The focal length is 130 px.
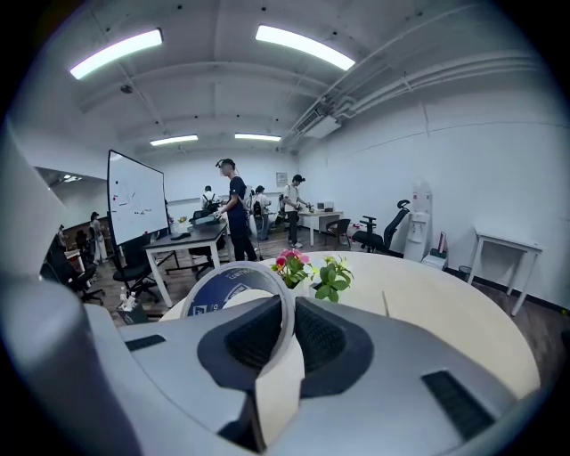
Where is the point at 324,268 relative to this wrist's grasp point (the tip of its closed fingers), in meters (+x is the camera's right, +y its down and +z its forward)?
(0.091, 0.030, 0.186)

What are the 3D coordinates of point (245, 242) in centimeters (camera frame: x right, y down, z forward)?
(-70.0, 18.7, 219.4)

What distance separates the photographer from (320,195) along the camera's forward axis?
4.228m

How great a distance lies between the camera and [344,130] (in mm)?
2878

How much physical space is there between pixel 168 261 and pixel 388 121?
5.423m

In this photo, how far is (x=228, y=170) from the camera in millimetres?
1854

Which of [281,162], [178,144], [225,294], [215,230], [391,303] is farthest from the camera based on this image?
[281,162]

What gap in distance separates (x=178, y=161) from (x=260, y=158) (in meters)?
2.885

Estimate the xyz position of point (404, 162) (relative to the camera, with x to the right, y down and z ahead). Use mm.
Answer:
(2094, -1231, 1793)

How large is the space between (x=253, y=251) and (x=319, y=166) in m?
3.408

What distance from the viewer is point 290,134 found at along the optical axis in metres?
3.908

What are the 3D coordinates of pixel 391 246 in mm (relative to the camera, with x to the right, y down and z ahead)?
(2061, 291, 2276)

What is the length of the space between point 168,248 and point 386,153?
3.688m

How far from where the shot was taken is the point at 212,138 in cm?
350.7

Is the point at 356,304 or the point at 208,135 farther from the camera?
the point at 208,135

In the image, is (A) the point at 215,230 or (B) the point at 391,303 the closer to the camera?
(B) the point at 391,303

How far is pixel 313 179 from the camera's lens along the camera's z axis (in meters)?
4.443

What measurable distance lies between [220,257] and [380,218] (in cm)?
339.6

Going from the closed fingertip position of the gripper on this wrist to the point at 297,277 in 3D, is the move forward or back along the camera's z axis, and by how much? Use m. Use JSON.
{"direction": "forward", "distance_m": 0.226}

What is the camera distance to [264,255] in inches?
113.50

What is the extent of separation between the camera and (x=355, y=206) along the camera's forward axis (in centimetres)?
303.9

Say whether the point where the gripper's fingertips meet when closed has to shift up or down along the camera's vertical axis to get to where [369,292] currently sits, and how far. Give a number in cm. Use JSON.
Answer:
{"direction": "down", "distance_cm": 13.9}

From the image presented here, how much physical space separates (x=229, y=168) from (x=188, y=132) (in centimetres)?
291.6

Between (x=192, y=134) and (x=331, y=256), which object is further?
(x=192, y=134)

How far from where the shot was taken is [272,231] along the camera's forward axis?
16.299 feet

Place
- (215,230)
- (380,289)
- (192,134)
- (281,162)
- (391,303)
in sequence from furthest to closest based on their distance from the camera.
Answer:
(281,162), (192,134), (215,230), (380,289), (391,303)

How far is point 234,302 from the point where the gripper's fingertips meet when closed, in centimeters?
35.5
